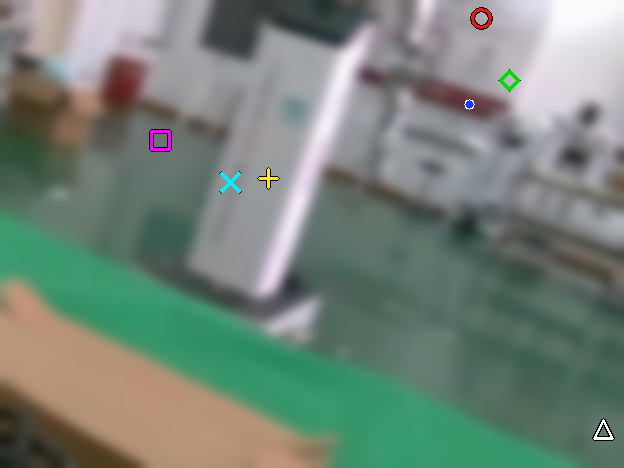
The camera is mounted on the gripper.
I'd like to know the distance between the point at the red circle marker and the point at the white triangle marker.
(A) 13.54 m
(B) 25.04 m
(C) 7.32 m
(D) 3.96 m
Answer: D
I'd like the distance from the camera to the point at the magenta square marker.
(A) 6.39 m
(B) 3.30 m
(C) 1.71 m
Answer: A
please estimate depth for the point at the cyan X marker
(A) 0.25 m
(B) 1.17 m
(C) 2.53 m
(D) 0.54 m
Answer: C
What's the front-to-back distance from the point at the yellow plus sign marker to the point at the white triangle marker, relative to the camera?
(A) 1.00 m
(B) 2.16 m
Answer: A
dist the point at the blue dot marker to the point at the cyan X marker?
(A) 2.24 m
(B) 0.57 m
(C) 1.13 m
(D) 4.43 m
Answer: D
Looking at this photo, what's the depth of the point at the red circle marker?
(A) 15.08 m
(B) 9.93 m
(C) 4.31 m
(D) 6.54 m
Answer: D
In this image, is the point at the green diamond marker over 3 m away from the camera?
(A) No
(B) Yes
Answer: B
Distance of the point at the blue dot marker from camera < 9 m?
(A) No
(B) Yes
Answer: B
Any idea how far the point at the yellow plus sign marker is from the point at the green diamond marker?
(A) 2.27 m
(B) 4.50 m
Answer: B
